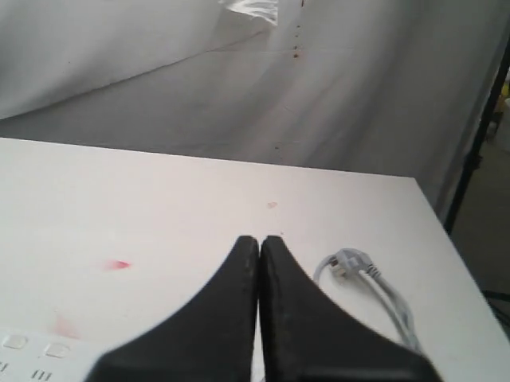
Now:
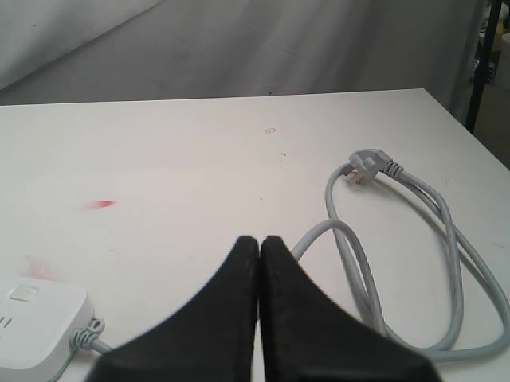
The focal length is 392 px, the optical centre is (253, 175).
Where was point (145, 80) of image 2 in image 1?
[162, 122]
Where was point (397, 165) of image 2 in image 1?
[376, 270]
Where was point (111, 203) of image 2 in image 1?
[126, 266]
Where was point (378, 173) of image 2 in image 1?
[360, 271]
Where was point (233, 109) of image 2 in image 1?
[241, 176]
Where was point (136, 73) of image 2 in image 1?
[155, 115]
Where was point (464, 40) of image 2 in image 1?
[458, 127]
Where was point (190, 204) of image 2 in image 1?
[193, 277]
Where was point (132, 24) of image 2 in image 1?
[159, 73]
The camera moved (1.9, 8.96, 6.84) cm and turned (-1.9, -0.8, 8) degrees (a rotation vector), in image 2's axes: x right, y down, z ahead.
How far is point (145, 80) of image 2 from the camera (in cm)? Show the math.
Same point in image 1: (162, 122)
Lens distortion: small
Without the rotation = (162, 122) rotated by (1.9, 0.8, -8) degrees = (160, 122)
Disparity in y = 122 − 80 = 42 px
Pixels from centre = 122 − 175 = -53 px
Depth = (focal length × move down − pixels from centre × move ahead) ÷ disparity = (392 × 8.96 − (-53) × 6.84) ÷ 42 = (3512.32 − (-362.52)) ÷ 42 = 3874.84 ÷ 42 = 92.3 cm
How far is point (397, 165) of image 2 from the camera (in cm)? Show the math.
Same point in image 1: (376, 270)
Lens distortion: small
Without the rotation = (376, 270) rotated by (1.9, 0.8, -8) degrees = (392, 238)
Disparity in y = 238 − 165 = 73 px
Pixels from centre = 238 − 175 = 63 px
Depth = (focal length × move down − pixels from centre × move ahead) ÷ disparity = (392 × 8.96 − 63 × 6.84) ÷ 73 = (3512.32 − 430.92) ÷ 73 = 3081.4 ÷ 73 = 42.2 cm
